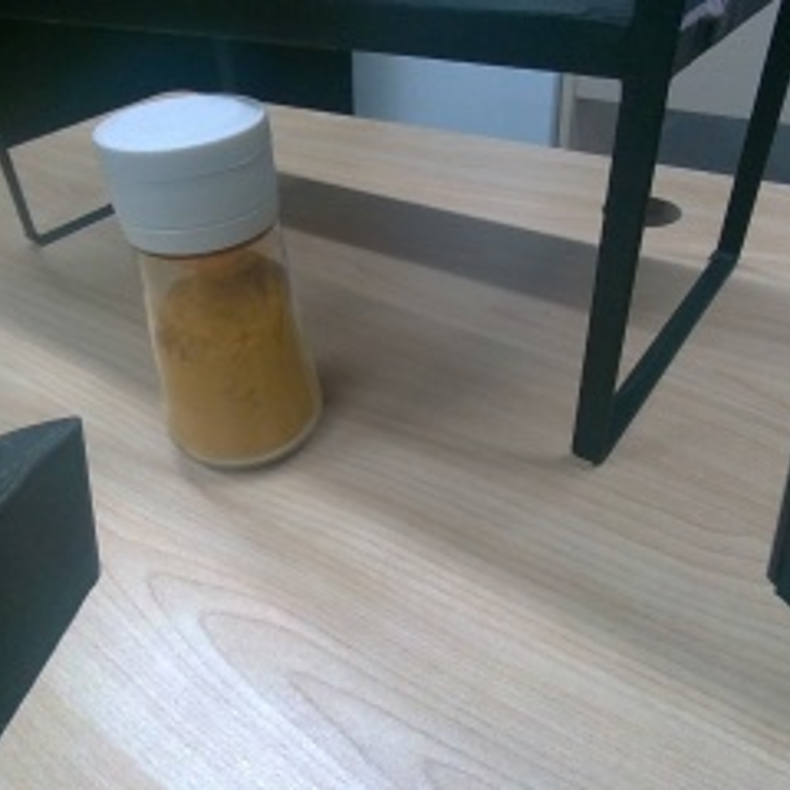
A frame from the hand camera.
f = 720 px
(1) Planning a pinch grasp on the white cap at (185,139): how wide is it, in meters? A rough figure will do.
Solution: 0.06m
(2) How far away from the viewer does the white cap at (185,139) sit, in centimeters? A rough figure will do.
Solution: 26cm
